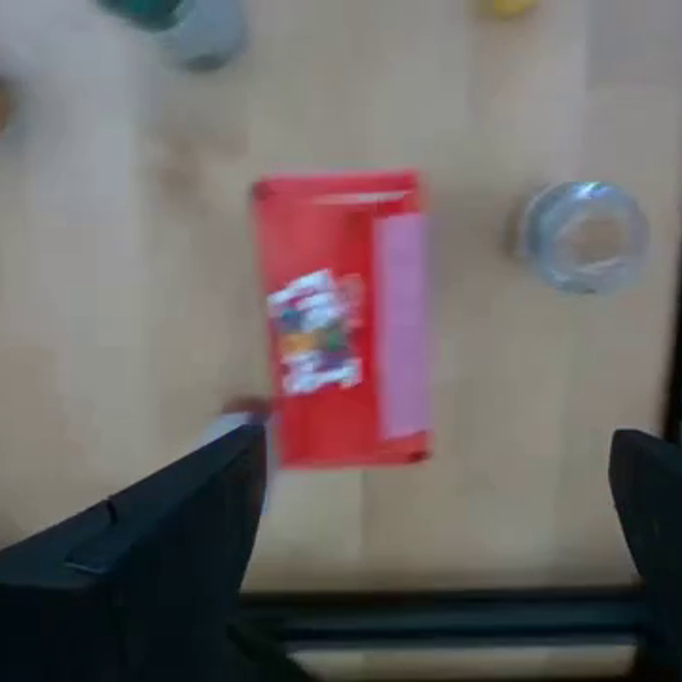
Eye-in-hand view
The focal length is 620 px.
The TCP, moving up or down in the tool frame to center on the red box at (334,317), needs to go 1.2 centimetres up.
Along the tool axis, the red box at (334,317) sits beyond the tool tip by 4.4 centimetres.
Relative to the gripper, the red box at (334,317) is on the left.
